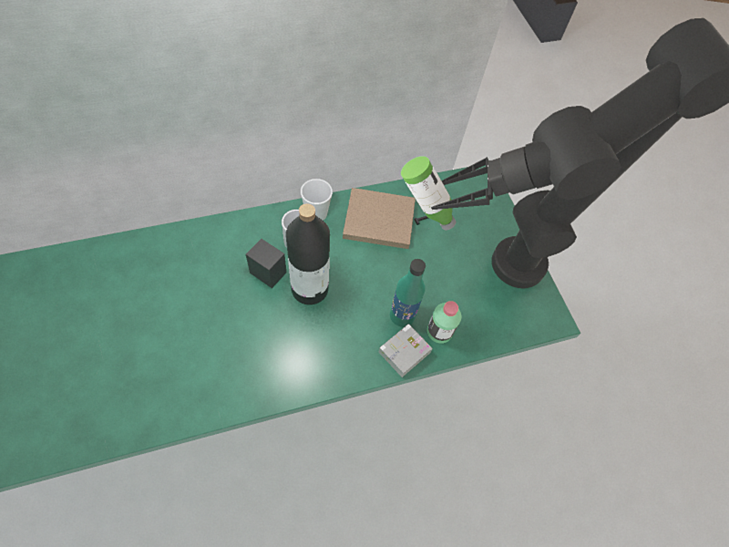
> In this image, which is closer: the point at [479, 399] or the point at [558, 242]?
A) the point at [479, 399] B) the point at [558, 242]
B)
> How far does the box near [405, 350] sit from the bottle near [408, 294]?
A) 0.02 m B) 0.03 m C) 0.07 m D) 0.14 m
D)
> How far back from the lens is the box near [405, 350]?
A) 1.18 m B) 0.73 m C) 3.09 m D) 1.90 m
A)
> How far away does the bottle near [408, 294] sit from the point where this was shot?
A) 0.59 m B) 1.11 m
B)
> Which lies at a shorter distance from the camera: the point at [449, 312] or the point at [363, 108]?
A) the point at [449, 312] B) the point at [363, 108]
A)
